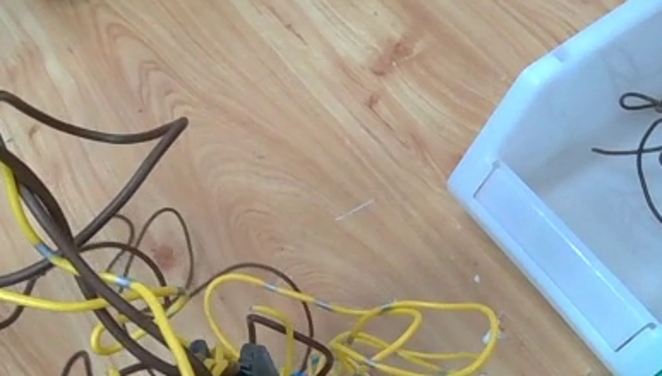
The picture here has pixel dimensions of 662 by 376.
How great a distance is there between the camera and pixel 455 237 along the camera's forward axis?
0.37 meters

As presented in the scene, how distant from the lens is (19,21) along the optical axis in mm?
492

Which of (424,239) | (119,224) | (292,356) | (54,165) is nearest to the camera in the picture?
(292,356)

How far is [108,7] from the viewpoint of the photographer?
0.48 metres

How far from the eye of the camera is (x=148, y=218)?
403 mm

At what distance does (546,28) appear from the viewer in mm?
421

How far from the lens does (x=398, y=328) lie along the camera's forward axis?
35.2 cm

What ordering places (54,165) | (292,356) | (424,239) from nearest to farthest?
(292,356) → (424,239) → (54,165)

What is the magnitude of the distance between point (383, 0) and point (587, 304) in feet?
0.73

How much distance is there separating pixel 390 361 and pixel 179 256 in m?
0.13

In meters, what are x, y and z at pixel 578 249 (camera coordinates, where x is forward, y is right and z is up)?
(0.312, 0.101, -0.026)

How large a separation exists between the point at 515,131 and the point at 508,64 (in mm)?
97

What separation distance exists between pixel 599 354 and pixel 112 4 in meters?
0.36

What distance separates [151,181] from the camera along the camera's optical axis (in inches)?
16.32

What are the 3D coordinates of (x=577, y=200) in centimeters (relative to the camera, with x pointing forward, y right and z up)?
(36.7, 11.7, -0.7)

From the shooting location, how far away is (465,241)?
0.37m

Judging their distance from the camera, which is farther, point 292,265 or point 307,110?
point 307,110

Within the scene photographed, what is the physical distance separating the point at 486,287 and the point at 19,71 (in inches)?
12.73

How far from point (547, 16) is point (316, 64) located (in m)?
0.13

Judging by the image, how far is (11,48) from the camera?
1.582ft

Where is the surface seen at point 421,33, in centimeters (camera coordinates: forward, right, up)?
(43.2, 4.9, 8.6)

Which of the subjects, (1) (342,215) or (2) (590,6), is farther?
(2) (590,6)

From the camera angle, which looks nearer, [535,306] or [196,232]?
[535,306]
